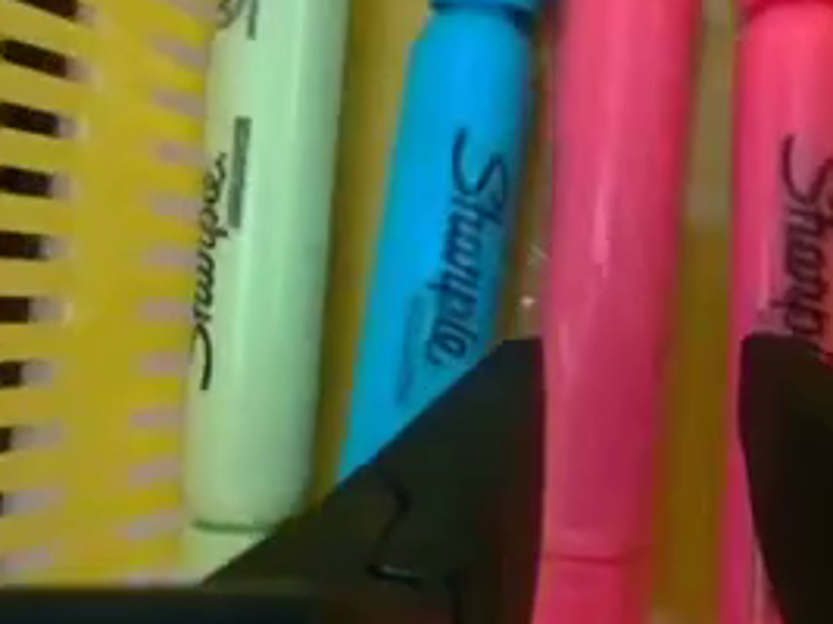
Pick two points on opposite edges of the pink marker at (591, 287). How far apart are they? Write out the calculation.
Actual span ≈ 1.5 cm
Edge pixels: (542, 284), (672, 294)
Span in the image = √((672 − 542)² + (294 − 284)²) = 130 px
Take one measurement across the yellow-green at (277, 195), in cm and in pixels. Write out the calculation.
Actual span ≈ 1.7 cm
Edge pixels: (205, 189), (332, 200)
Span in the image = √((332 − 205)² + (200 − 189)²) = 127 px
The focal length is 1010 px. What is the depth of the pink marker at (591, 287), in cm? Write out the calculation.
Distance from the camera = focal length × actual span / span in the image = 1010 × 1.5 / 130 = 11.7 cm
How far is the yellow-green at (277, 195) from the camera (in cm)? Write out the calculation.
Distance from the camera = focal length × actual span / span in the image = 1010 × 1.7 / 127 = 13.5 cm
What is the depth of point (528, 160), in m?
0.134
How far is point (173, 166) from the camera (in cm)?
13.4
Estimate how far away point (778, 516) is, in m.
0.093
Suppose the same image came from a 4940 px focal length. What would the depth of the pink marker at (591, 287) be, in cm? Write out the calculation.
Distance from the camera = focal length × actual span / span in the image = 4940 × 1.5 / 130 = 57.0 cm
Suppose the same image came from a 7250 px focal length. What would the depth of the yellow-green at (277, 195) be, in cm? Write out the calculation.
Distance from the camera = focal length × actual span / span in the image = 7250 × 1.7 / 127 = 97.0 cm
